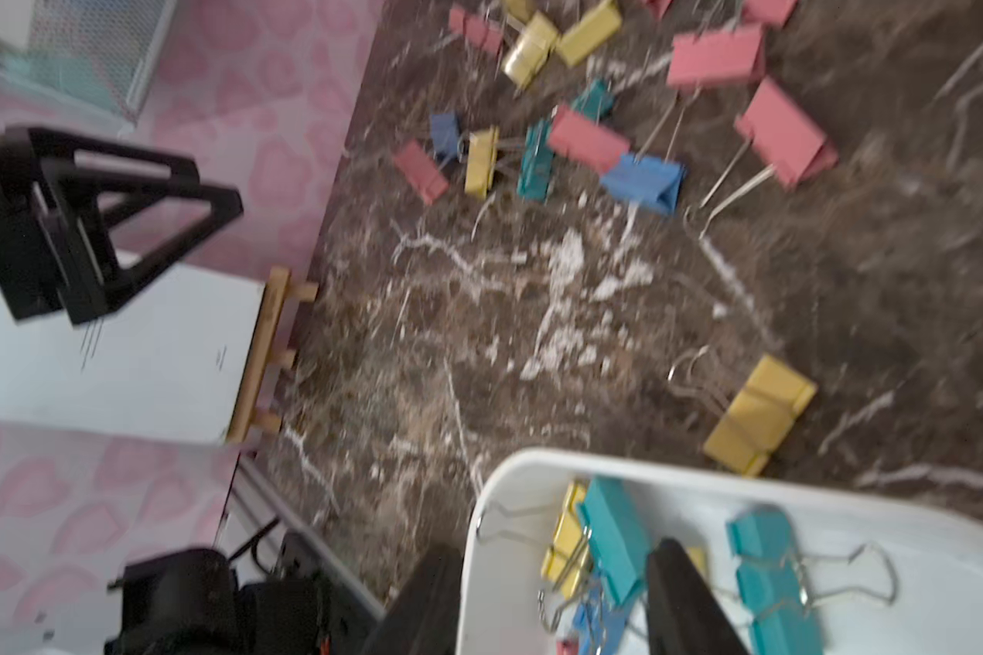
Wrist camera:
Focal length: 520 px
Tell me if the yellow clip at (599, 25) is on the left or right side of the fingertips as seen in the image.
right
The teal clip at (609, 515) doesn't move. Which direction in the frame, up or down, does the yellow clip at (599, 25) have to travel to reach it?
down
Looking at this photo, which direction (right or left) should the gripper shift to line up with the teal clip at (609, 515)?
right
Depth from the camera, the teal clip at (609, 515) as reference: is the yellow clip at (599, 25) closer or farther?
farther
